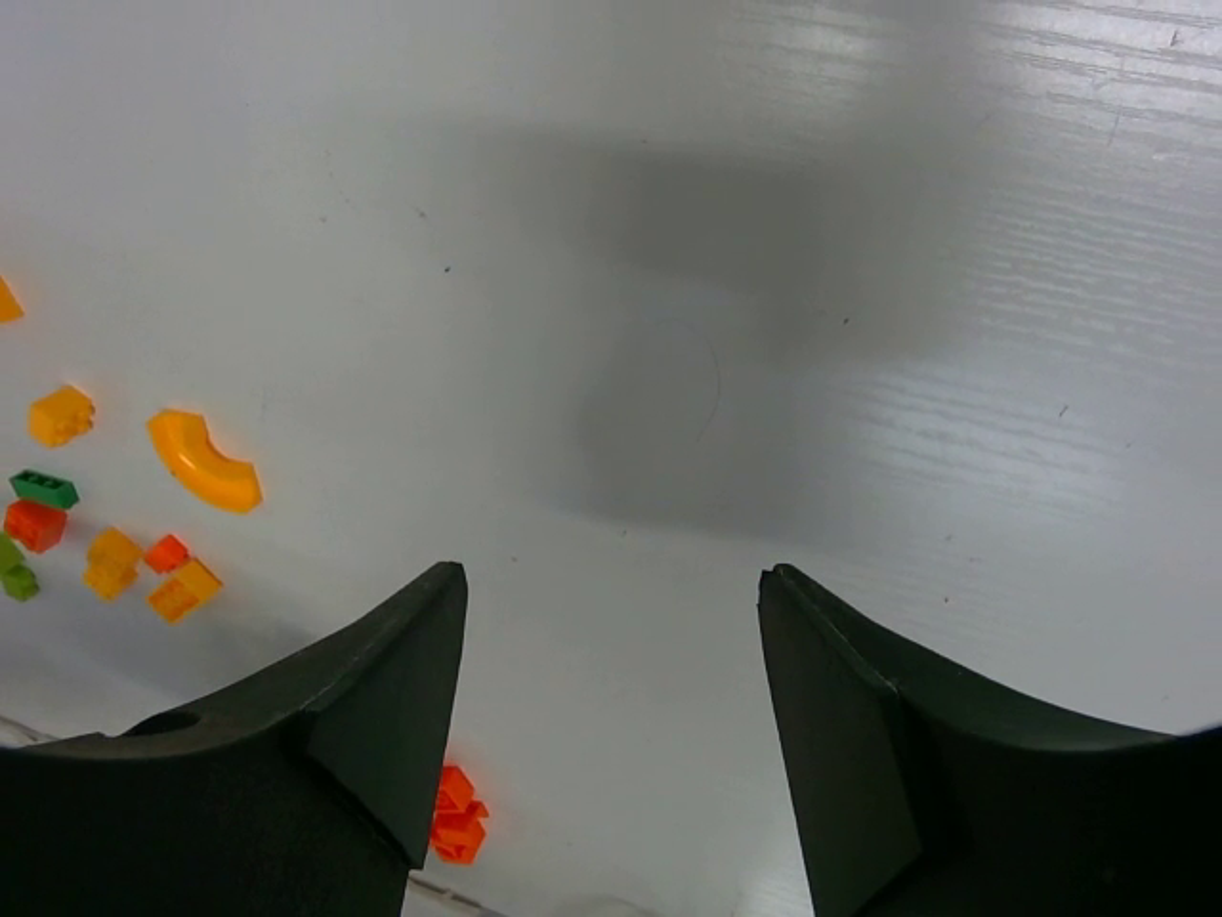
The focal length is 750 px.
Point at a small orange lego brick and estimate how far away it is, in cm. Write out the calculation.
Position in the image: (62, 415)
Endpoints: (49, 396), (71, 438)
Size in pixels = sqrt((71 - 49)^2 + (438 - 396)^2) = 47 px
True size ≈ 1.6 cm
Distance from the camera = focal length * true size / size in pixels = 750 * 1.6 / 47 = 25.5 cm
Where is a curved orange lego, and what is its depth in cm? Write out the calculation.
Position in the image: (222, 482)
Endpoints: (156, 414), (251, 509)
Size in pixels = sqrt((251 - 156)^2 + (509 - 414)^2) = 134 px
True size ≈ 4.4 cm
Distance from the camera = focal length * true size / size in pixels = 750 * 4.4 / 134 = 24.6 cm
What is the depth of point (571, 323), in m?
0.193
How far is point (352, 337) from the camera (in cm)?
21.7
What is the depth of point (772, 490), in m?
0.200
